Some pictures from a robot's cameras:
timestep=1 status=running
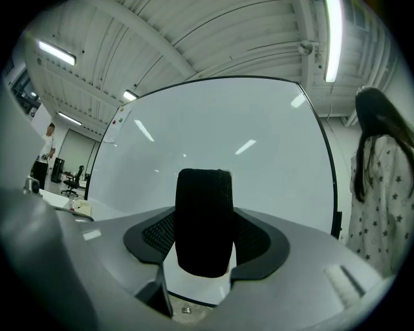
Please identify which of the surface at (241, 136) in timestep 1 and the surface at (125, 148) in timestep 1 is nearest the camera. The surface at (241, 136) in timestep 1
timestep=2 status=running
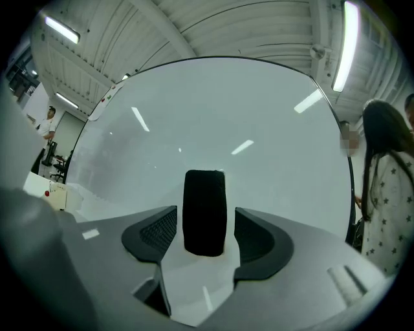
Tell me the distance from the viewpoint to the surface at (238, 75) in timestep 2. Approx. 20.4 centimetres
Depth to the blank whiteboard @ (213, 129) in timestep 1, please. Approx. 27.7 centimetres
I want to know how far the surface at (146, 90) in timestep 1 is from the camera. Approx. 147.1 centimetres
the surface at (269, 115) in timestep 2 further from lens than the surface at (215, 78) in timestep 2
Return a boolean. False
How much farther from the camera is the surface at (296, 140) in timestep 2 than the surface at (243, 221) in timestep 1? 7.5 centimetres
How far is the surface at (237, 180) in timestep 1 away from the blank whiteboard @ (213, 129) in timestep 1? Approx. 16.0 centimetres
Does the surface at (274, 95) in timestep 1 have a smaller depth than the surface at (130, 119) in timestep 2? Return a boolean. False
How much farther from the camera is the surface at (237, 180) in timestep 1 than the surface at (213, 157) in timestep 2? 7.3 centimetres
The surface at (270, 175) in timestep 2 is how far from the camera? Approx. 13.4 centimetres
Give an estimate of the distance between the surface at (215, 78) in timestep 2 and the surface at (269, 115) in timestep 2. Approx. 17.2 centimetres
